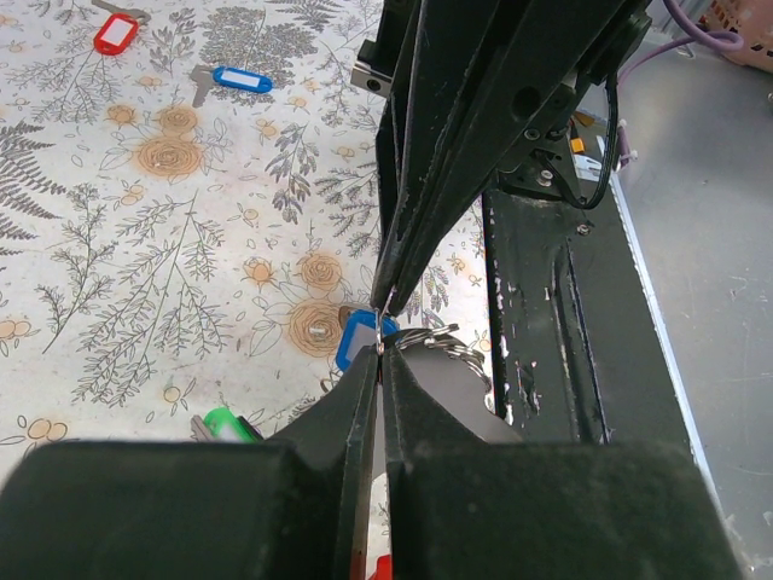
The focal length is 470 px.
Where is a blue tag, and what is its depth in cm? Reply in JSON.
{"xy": [226, 75], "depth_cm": 38.6}
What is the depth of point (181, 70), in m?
0.384
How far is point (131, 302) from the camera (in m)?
0.263
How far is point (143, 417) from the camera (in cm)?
23.1
